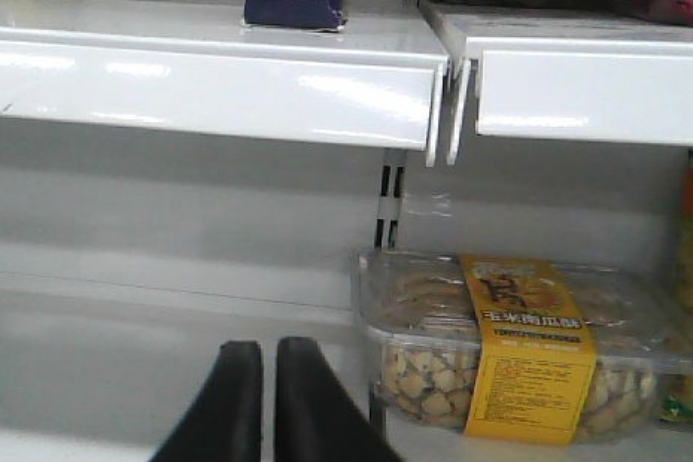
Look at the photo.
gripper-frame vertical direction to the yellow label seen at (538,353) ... down
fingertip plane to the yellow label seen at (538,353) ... 12.5 inches
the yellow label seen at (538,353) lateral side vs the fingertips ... right
